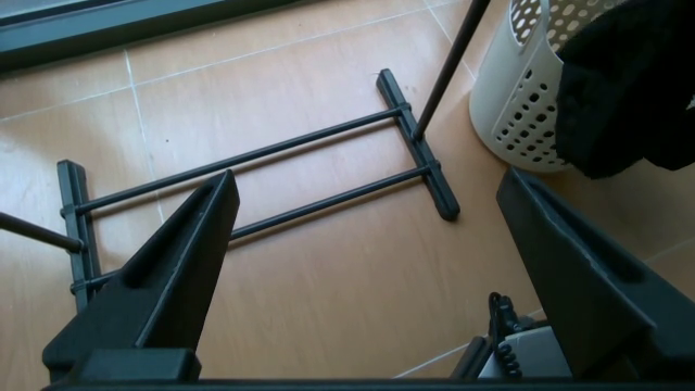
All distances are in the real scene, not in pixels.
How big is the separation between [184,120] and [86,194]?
10.04 inches

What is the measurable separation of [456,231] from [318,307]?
1.081 feet

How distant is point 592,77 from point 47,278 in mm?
998

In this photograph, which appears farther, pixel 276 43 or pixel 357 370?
pixel 276 43

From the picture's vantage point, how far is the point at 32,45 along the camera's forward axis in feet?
2.61

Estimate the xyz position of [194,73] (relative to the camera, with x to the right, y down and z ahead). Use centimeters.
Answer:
(-35.8, -29.3, 86.3)

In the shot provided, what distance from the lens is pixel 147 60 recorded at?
868 millimetres

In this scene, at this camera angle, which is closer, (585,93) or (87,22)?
(585,93)

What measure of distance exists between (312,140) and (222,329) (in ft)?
1.41

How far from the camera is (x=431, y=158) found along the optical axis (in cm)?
78.0

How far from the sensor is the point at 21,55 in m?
0.81

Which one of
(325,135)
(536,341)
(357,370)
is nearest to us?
(536,341)

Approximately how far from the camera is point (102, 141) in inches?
31.06

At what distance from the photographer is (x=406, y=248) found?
2.435ft

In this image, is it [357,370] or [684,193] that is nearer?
[357,370]

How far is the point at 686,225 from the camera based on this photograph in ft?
2.57

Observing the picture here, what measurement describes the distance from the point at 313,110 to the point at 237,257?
38.0cm

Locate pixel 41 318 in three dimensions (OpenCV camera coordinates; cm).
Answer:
(-56.1, 23.5, 66.0)

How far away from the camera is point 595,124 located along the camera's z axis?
0.49 metres

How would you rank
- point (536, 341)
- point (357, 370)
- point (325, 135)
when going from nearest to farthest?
point (536, 341) < point (357, 370) < point (325, 135)

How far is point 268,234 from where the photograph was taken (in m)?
0.74

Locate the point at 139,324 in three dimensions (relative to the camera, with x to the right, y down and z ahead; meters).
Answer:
(-0.073, 0.047, 0.128)

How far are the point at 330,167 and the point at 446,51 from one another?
45.3 cm
